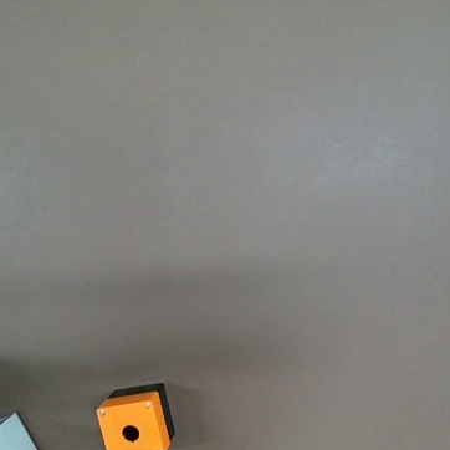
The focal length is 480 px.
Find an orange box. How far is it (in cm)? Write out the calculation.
Pixel: (136, 423)
Opposite edges: (100, 430), (170, 418)
Span in pixels = √((170 − 100)² + (430 − 418)²) = 71 px
True span ≈ 8.7 cm
Depth = focal length × true span ÷ span in pixels = 480 × 8.7 ÷ 71 = 58.8 cm
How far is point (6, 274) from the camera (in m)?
0.623
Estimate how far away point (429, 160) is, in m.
0.591
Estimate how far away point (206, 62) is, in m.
0.571
